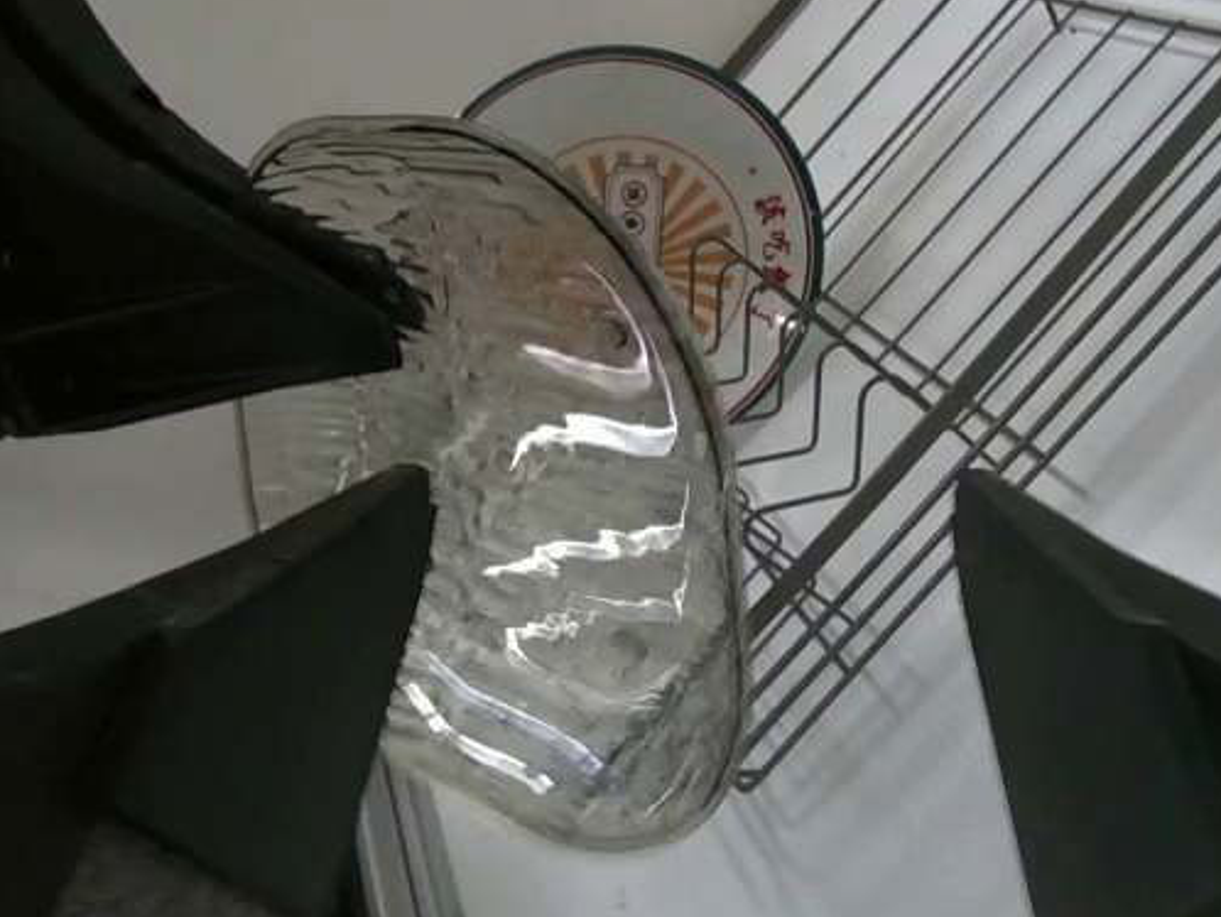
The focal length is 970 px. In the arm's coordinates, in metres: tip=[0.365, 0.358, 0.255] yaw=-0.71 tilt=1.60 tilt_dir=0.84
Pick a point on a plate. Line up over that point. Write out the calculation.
Plate: at (695, 170)
Going straight down, the gripper lands at: (1188, 847)
Error right in the picture ≈ -0.101 m
Error up in the picture ≈ 0.290 m
Picture right, in the arm's axes = (cos(yaw), sin(yaw)) = (cos(-0.71), sin(-0.71)) = (0.758, -0.652)
Picture up, in the arm's axes = (-sin(yaw), cos(yaw)) = (0.652, 0.758)
Move = error right × picture right + error up × picture up = -0.101 × (0.758, -0.652) + 0.290 × (0.652, 0.758) = (0.113, 0.286) m
New position = tip + move = (0.365, 0.358) + (0.113, 0.286) = (0.478, 0.644) m
Length of the move = √(0.113² + 0.286²) = 0.308 m
Lined up before moving (within 0.02 m)? 0.308 ≥ 0.02, so no
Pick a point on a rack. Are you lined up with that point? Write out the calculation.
Rack: at (1065, 96)
Going straight down, the gripper lands at: (1188, 847)
Error right in the picture ≈ 0.051 m (measured parallel to the ground, though from here the point appears left of the landing spot)
Error up in the picture ≈ 0.334 m
Picture right, in the arm's axes = (cos(yaw), sin(yaw)) = (cos(-0.71), sin(-0.71)) = (0.758, -0.652)
Picture up, in the arm's axes = (-sin(yaw), cos(yaw)) = (0.652, 0.758)
Move = error right × picture right + error up × picture up = 0.051 × (0.758, -0.652) + 0.334 × (0.652, 0.758) = (0.256, 0.220) m
New position = tip + move = (0.365, 0.358) + (0.256, 0.220) = (0.621, 0.578) m
Length of the move = √(0.256² + 0.220²) = 0.338 m
Lined up (within 0.02 m)? 0.338 ≥ 0.02, so no
